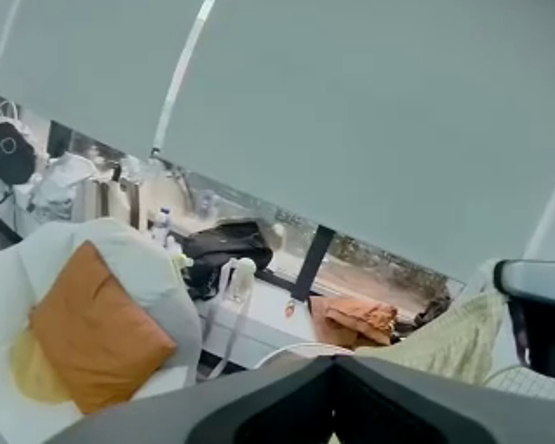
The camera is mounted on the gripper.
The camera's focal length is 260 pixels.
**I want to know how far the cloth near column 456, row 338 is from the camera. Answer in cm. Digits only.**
14.3

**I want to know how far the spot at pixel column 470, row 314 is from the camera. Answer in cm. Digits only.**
14.3

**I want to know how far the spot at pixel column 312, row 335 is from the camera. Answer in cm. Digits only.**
102.5

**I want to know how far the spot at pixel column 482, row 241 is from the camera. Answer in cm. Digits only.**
93.1

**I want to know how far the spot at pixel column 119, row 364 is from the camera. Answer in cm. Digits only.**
68.9

